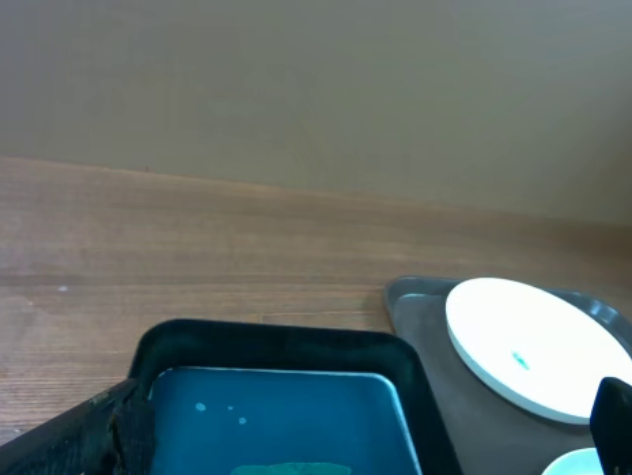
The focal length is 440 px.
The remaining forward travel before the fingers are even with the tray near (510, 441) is 6 inches.
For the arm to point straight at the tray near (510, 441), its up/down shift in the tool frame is 8 inches down.
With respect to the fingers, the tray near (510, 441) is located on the right.
